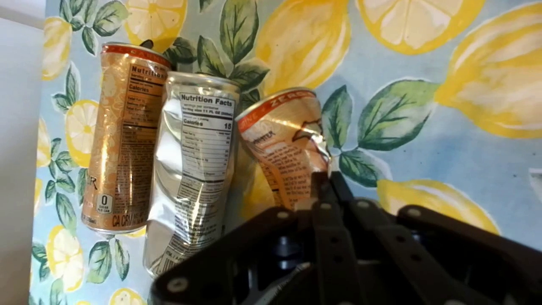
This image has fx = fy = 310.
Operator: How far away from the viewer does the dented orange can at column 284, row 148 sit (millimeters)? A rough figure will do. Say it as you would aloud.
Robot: One hundred seventy-four millimetres
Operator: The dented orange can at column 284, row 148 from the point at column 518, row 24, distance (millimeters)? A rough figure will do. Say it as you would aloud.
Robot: One hundred forty-six millimetres
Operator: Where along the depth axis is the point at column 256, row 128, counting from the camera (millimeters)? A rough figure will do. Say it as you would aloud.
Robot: One hundred seventy-six millimetres
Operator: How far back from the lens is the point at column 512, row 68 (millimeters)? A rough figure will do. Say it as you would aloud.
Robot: One hundred seventy-four millimetres
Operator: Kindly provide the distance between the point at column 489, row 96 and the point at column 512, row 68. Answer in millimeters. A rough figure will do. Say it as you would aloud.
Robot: Eighteen millimetres
